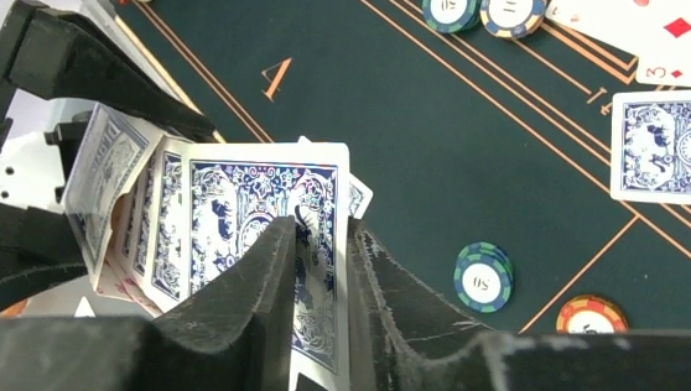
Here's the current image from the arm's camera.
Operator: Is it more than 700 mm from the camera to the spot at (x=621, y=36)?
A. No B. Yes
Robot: A. No
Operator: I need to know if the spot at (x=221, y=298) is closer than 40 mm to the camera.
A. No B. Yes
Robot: A. No
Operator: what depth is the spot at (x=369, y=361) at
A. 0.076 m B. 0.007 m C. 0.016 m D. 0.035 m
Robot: A. 0.076 m
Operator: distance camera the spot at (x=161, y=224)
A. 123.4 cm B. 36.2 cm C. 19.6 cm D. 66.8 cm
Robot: C. 19.6 cm
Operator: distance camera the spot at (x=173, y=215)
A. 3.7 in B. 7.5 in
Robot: B. 7.5 in
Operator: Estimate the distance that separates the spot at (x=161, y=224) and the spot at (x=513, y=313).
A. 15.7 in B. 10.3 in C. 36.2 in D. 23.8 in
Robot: B. 10.3 in
